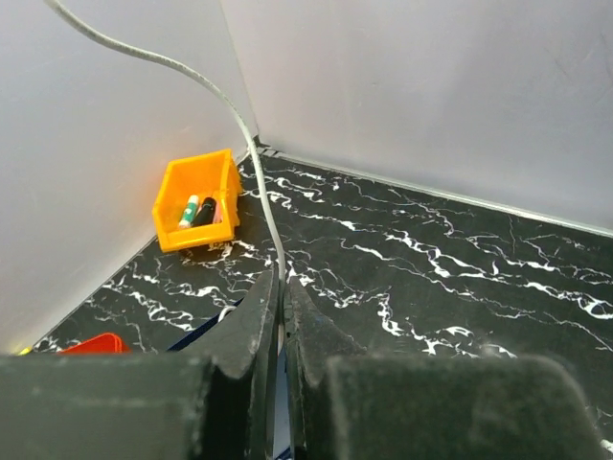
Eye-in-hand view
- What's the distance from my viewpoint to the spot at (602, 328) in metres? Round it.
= 0.46
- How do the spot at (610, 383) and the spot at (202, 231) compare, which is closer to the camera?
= spot at (610, 383)
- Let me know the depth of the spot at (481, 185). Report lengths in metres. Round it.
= 0.65
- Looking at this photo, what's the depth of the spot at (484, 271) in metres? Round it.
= 0.54
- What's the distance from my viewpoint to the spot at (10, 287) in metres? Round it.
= 0.57
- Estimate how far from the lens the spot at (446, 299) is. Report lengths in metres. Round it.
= 0.52
